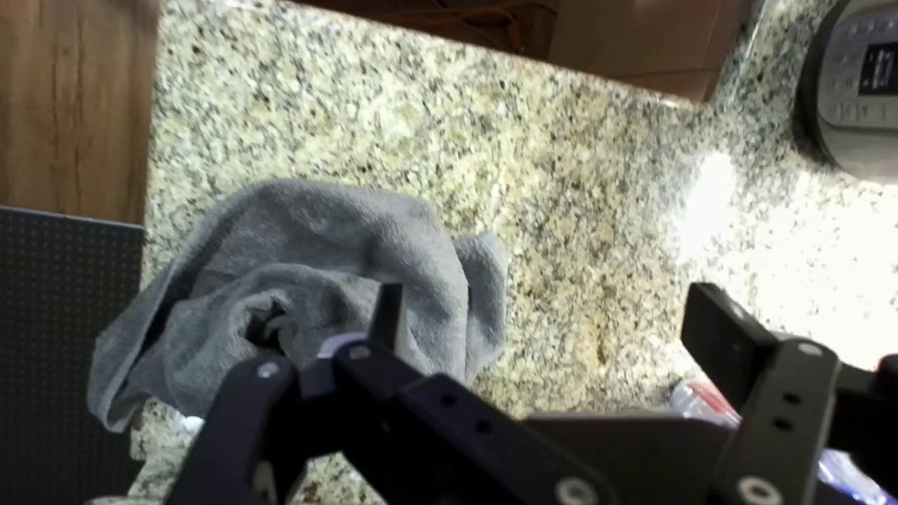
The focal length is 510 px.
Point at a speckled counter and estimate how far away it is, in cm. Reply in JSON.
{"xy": [562, 183], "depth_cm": 55.3}
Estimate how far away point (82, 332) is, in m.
1.33
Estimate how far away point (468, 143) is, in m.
0.53
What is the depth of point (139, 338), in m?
0.48
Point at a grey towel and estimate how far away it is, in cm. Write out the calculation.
Location: (351, 225)
Edge pixels: (118, 317), (501, 262)
Size in pixels = sqrt((501 - 118)**2 + (317 - 262)**2) = 387 px
True size ~ 37.7 cm
Distance = focal length * true size / size in pixels = 510 * 37.7 / 387 = 49.7 cm
